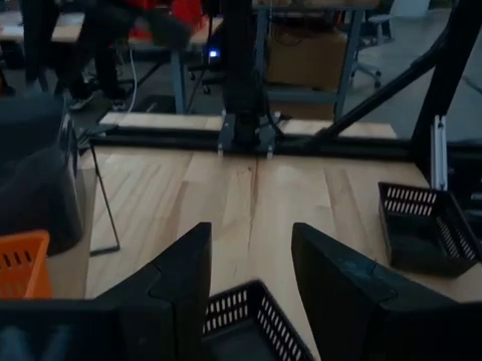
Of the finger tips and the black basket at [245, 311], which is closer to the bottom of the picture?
the black basket at [245, 311]
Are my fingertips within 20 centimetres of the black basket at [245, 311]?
no
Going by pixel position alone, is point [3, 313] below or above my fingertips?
below
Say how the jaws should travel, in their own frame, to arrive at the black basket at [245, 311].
right by 1.2 centimetres; down by 22.8 centimetres; forward by 22.5 centimetres
